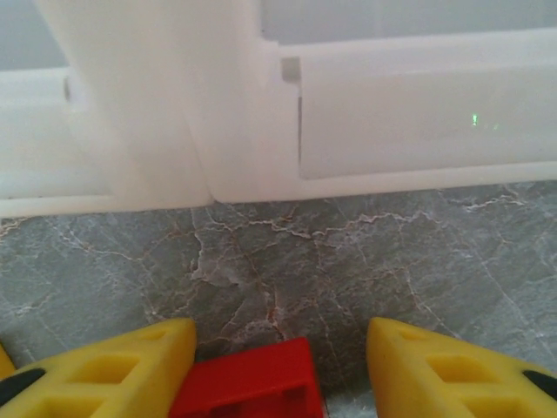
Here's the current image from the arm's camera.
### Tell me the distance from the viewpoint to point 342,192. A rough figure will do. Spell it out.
sixty millimetres

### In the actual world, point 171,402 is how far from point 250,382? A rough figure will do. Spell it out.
seventeen millimetres

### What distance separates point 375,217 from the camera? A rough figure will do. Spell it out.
ninety-two millimetres

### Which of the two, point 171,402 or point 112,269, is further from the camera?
point 112,269

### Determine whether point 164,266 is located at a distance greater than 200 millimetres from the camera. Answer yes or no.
no

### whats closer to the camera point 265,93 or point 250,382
point 265,93

